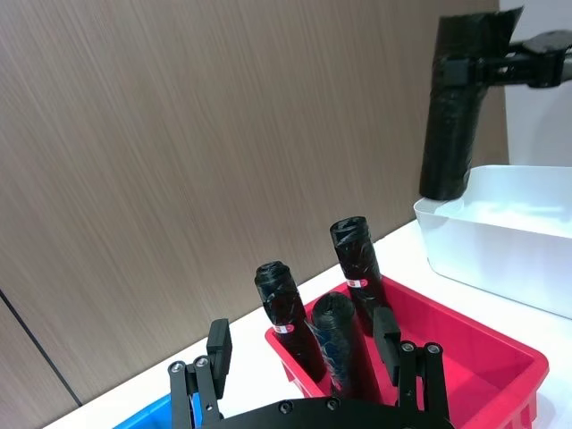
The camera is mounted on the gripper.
estimated 3D distance, the spot at pixel (241, 258) to the spot at pixel (49, 252): 27.3 centimetres
further back: the spot at pixel (331, 278) or the spot at pixel (49, 252): The spot at pixel (331, 278)
depth of the spot at pixel (200, 337): 58.4 centimetres
Distance (the spot at pixel (357, 149), the spot at pixel (331, 278)): 24.2 centimetres
the spot at pixel (357, 149) z-depth: 65.3 centimetres
the spot at pixel (281, 17) z distance from camera: 54.4 centimetres
the spot at pixel (241, 258) range from camera: 59.1 centimetres
